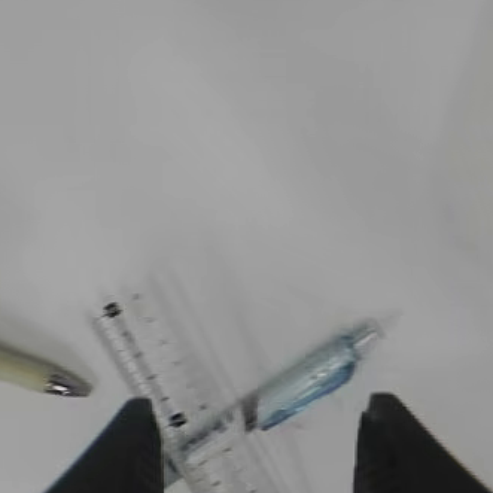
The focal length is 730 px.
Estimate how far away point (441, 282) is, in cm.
28.1
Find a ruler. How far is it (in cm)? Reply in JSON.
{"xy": [213, 452], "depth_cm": 28.5}
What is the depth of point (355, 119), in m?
0.279
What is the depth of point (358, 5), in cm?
27.6
